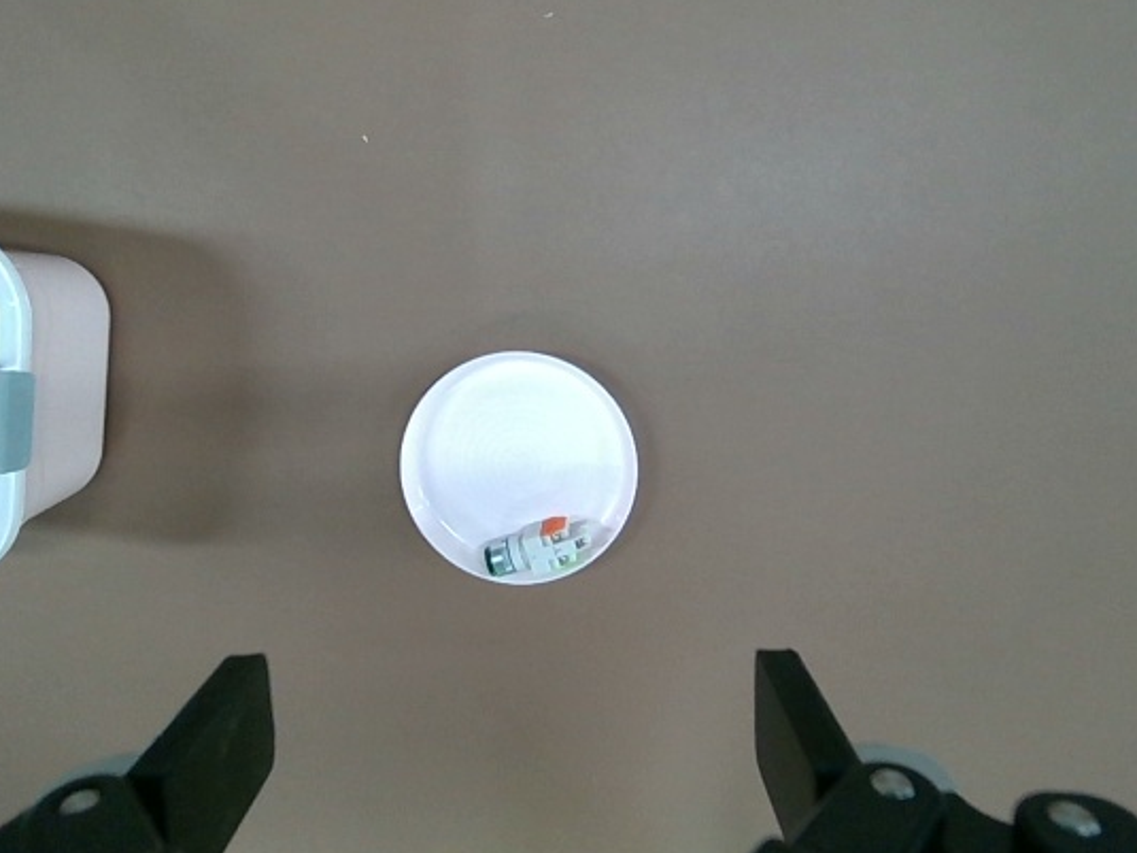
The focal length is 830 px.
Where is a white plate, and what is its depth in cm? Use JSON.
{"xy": [513, 443], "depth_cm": 64.8}
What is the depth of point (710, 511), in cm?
65.2
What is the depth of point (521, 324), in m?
0.643
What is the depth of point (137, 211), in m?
0.651
